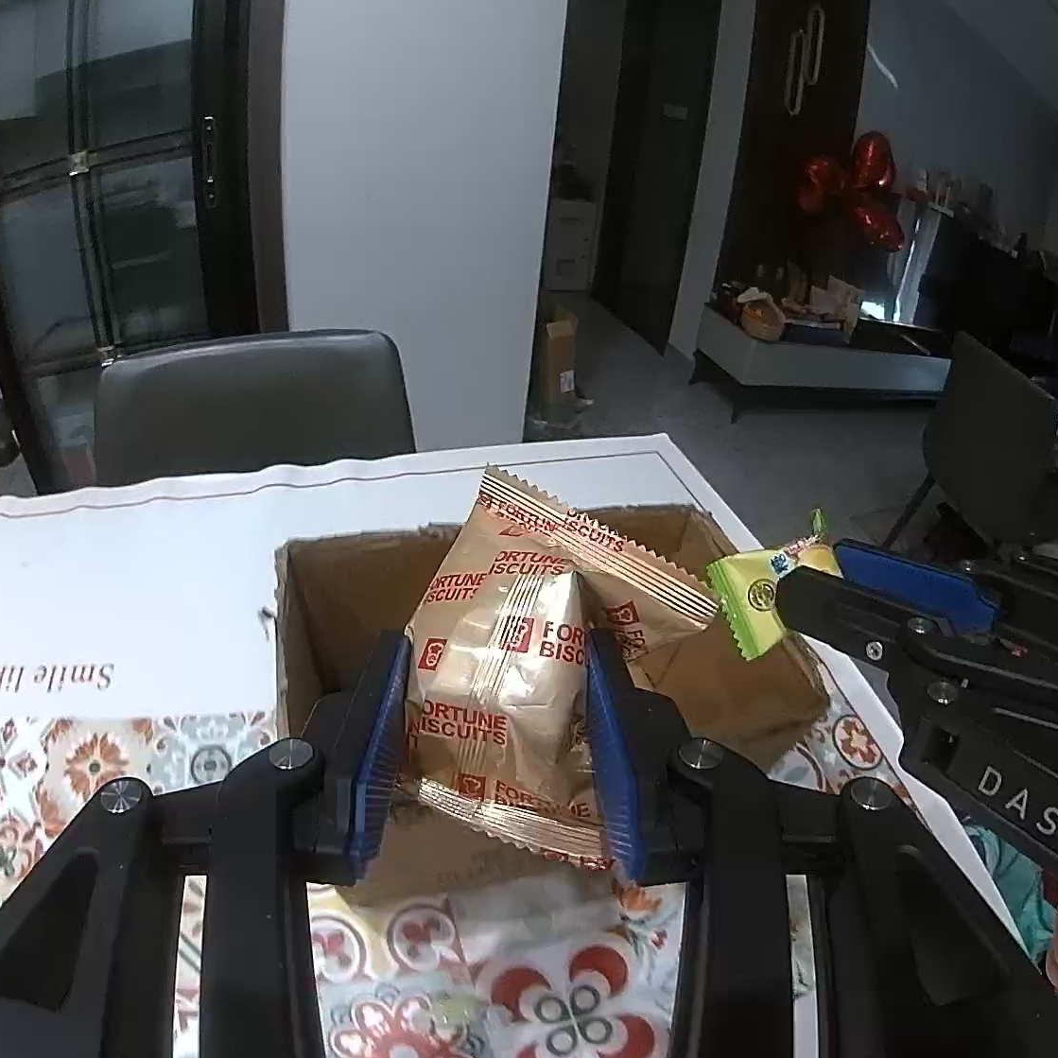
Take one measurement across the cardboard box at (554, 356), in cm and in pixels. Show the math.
Physical size ≈ 33.9 cm
Edges: (554, 422), (555, 300)
Size in the image = √((555 − 554)² + (422 − 300)²) = 122 px
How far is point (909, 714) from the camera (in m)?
0.086
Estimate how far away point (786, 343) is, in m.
2.077
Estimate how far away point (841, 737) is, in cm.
36.0
